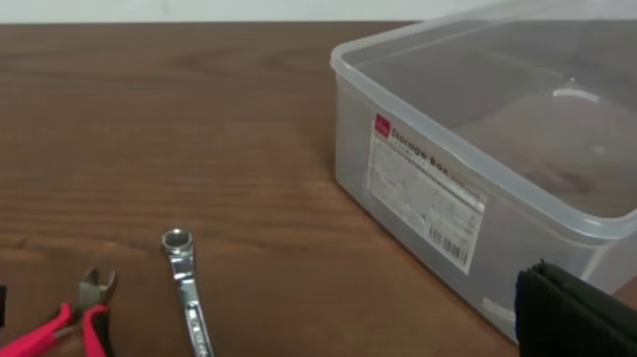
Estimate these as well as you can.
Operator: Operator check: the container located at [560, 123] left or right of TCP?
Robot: right
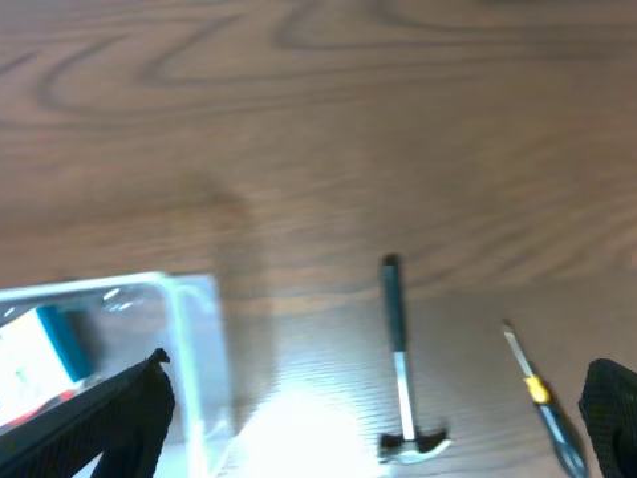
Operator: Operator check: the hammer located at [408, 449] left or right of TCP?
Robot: right
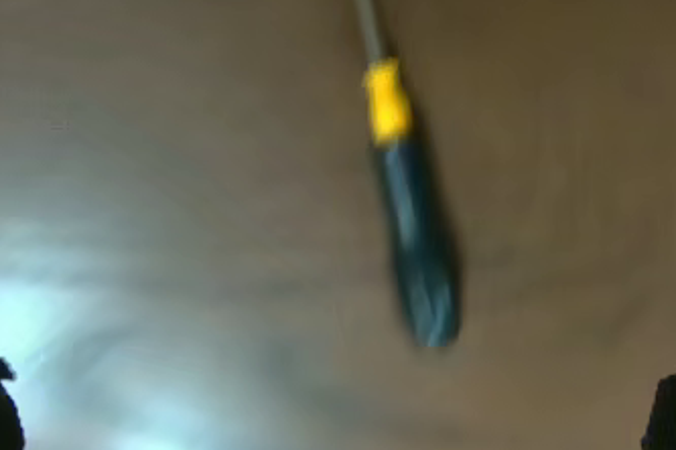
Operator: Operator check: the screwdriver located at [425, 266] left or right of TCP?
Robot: right
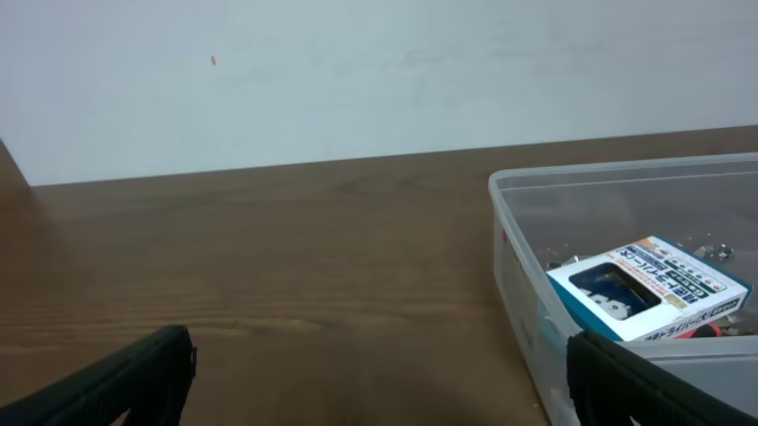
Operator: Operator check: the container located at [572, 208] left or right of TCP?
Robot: right
